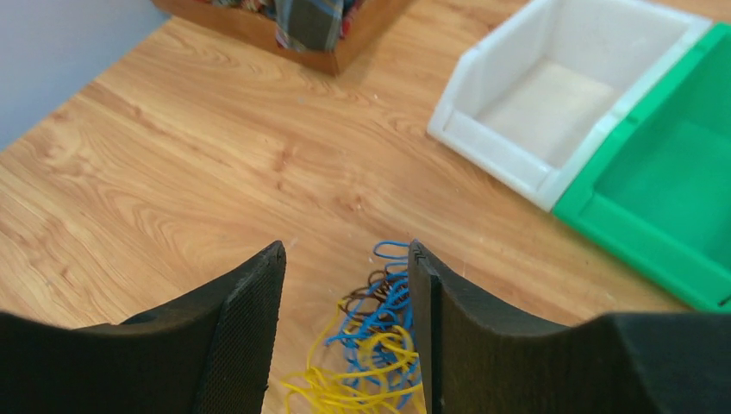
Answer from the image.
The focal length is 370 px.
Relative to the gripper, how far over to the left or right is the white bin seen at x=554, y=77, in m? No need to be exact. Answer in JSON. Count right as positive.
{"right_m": 0.20}
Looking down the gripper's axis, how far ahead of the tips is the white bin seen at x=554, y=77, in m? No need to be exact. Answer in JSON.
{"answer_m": 0.25}
